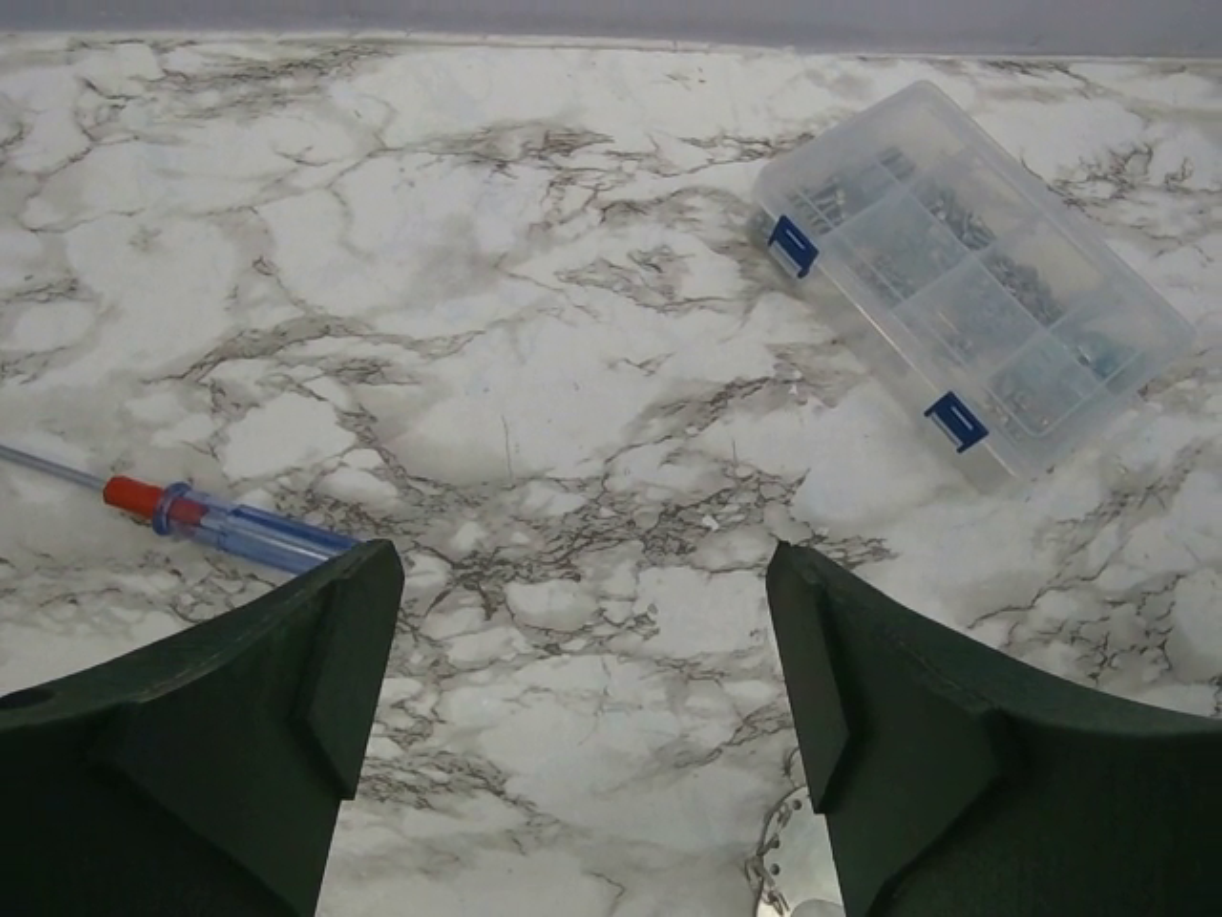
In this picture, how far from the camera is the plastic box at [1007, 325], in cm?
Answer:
Somewhere near 36.4 cm.
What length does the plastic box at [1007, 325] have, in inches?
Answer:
I'd say 7.9 in.
